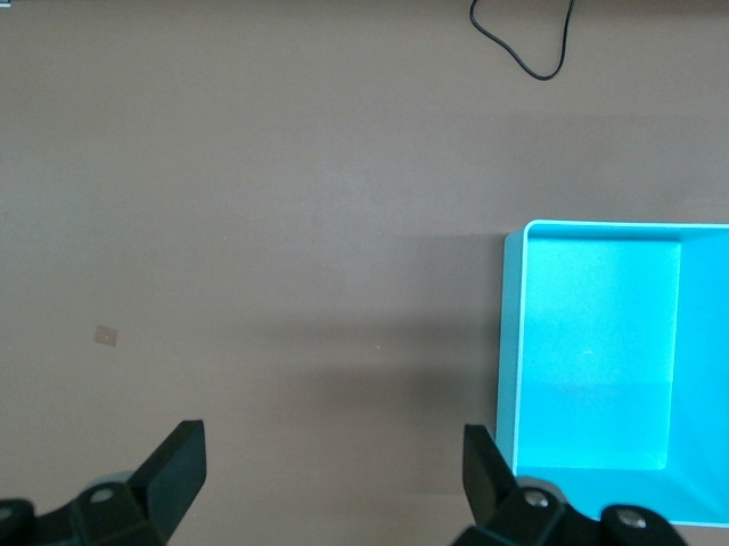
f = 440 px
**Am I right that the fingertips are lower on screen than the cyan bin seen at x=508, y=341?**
Yes.

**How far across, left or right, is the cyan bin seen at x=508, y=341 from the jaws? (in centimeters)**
Right by 17.7 cm.

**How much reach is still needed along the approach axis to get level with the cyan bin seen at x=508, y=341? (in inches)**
Approx. 13.4 in.

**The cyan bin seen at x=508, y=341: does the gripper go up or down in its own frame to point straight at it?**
Down.

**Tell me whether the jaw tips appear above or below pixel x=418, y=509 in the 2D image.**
Above.

